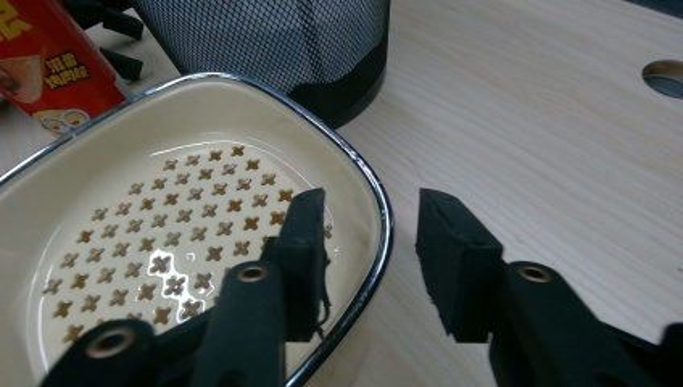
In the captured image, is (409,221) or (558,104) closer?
(409,221)

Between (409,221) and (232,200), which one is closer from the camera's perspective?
(232,200)

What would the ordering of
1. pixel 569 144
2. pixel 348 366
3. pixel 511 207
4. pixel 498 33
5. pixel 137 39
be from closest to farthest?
pixel 348 366
pixel 511 207
pixel 569 144
pixel 498 33
pixel 137 39

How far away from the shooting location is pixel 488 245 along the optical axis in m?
0.07

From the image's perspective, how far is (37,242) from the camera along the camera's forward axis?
158mm

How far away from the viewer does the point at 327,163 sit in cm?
13.8

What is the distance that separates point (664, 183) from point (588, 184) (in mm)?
50

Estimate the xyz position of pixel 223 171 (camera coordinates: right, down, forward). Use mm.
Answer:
(-55, -10, 163)

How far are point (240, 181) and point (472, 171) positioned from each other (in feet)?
0.60

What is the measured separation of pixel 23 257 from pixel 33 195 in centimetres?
2.8

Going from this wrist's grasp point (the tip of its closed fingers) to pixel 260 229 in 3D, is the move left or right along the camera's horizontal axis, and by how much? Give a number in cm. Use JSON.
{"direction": "left", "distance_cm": 4.2}

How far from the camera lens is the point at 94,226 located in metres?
0.16

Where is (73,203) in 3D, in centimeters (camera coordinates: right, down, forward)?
(-12.5, 0.5, 16.3)

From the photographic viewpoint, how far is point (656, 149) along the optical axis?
26.1 centimetres

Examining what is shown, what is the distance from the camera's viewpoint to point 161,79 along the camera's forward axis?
0.38m

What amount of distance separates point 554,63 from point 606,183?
5.25 inches

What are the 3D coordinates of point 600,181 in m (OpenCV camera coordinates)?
(0.188, -0.008, 0.252)

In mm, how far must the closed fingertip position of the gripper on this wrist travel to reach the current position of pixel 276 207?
51

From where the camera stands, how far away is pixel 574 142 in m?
0.27

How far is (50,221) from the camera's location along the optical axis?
0.524 ft

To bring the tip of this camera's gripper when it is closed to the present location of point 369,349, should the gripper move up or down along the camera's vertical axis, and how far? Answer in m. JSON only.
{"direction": "down", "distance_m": 0.087}

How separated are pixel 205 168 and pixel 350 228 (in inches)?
3.10

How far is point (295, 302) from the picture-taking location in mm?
77

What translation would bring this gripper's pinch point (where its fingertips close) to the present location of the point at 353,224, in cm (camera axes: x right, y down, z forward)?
(-0.4, 0.5, 1.8)

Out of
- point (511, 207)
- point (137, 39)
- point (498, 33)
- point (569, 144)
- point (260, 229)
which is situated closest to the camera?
point (260, 229)

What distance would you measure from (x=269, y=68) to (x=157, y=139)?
10.8cm

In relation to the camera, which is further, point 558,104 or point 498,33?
point 498,33
